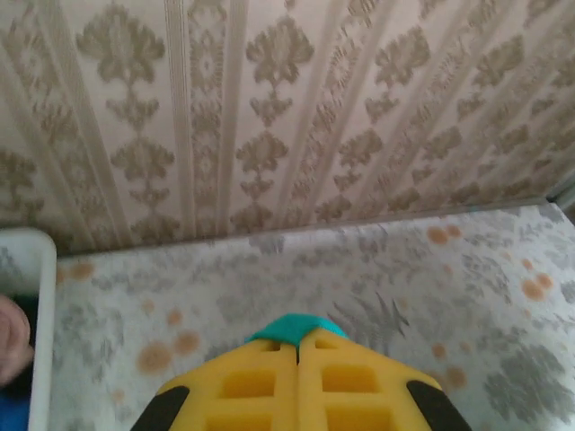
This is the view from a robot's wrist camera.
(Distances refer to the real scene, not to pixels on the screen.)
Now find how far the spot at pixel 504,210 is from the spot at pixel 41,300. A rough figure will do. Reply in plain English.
In the real scene, the spot at pixel 41,300 and the spot at pixel 504,210 are separated by 31 inches, point to point.

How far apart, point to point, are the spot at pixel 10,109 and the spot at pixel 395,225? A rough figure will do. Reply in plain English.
The spot at pixel 10,109 and the spot at pixel 395,225 are 22 inches apart.

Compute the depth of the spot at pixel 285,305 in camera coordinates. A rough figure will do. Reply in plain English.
The distance between the lens and the spot at pixel 285,305 is 20 inches.

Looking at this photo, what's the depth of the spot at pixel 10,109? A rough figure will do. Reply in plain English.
The spot at pixel 10,109 is at a depth of 12 inches.

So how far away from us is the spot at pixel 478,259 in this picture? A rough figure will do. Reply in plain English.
The spot at pixel 478,259 lies at roughly 24 inches from the camera.

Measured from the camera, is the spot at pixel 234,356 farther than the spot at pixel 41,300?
Nope.

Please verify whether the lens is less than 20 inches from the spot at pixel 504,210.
Nope.

